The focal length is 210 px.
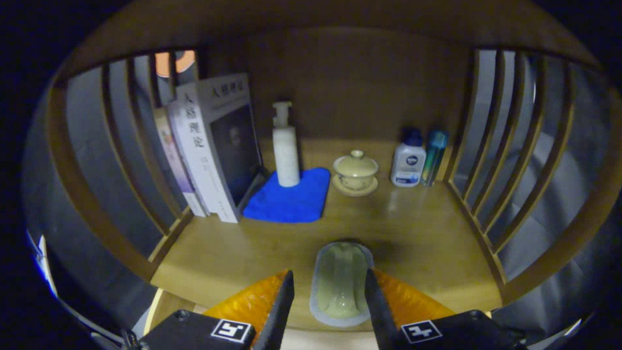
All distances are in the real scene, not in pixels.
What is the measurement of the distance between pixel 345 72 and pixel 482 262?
434 millimetres

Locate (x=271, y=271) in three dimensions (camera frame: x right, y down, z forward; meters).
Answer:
(-0.058, 0.150, 0.256)

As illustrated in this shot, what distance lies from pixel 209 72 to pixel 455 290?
0.603 meters

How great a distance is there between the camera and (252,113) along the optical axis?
1.293ft

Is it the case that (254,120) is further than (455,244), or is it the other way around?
(254,120)

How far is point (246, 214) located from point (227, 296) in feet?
0.563

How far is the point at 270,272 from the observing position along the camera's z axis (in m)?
0.255

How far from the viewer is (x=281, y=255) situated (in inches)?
11.13

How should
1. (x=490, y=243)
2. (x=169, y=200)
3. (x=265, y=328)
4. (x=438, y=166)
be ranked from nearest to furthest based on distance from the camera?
(x=265, y=328) → (x=490, y=243) → (x=169, y=200) → (x=438, y=166)

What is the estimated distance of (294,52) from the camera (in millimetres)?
315

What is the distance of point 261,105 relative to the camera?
15.16 inches

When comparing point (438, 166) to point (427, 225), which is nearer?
point (427, 225)

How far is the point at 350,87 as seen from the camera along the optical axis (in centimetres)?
34.5

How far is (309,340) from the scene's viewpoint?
0.530 ft

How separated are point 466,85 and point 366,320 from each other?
1.554 ft

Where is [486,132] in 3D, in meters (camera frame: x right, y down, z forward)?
(0.282, -0.088, 0.244)

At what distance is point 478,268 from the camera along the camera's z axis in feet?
0.672

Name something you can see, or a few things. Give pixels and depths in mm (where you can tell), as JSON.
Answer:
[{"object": "wooden countertop", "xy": [419, 233], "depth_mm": 296}, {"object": "white pump bottle", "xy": [285, 144], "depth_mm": 382}, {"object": "blue cloth", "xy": [293, 200], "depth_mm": 373}, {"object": "saucer", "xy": [356, 193], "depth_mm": 382}, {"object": "clear wrapper", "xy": [340, 281]}]
